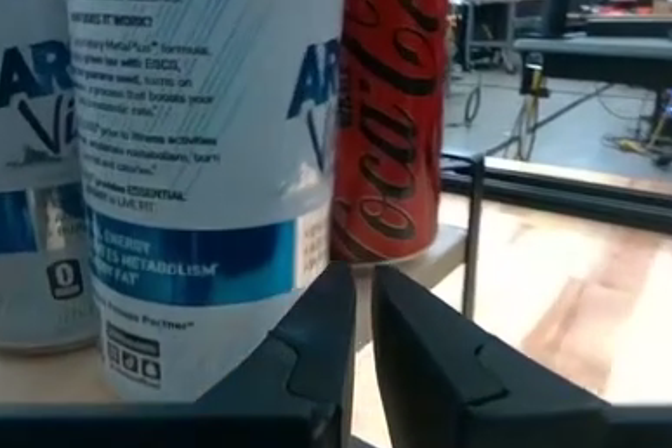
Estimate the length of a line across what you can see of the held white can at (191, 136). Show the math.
Physical size ≈ 5.2 cm
Endpoints: (79, 136), (334, 136)
Apparent size = 334 − 79 = 255 px
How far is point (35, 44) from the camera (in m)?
0.134
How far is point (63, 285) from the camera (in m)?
0.155
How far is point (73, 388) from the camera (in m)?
0.144
